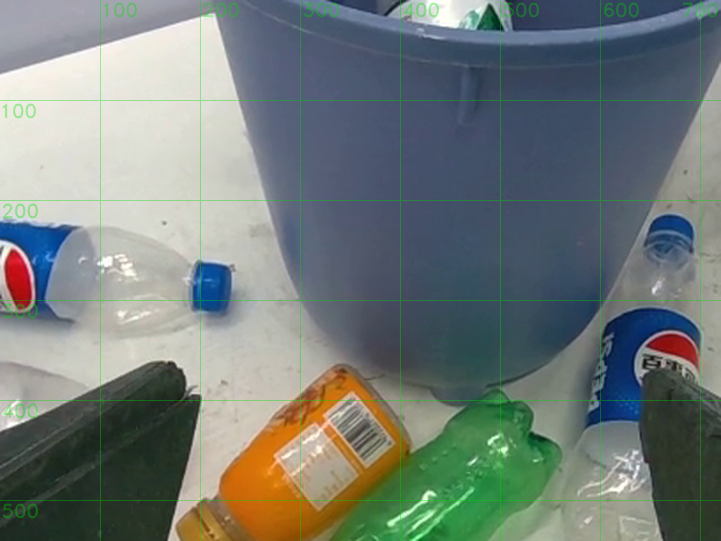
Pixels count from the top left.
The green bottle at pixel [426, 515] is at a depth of 36 centimeters.
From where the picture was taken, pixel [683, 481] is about 12 centimeters away.
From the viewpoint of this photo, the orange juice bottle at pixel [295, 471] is 37 centimeters away.
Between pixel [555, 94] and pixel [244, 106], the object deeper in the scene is pixel [244, 106].
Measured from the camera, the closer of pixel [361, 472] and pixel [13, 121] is pixel [361, 472].
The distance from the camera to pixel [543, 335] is 40 centimeters.
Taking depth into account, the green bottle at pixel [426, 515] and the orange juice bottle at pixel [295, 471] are 7 centimeters apart.
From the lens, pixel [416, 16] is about 35 centimeters away.
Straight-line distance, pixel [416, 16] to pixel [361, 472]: 22 centimeters.
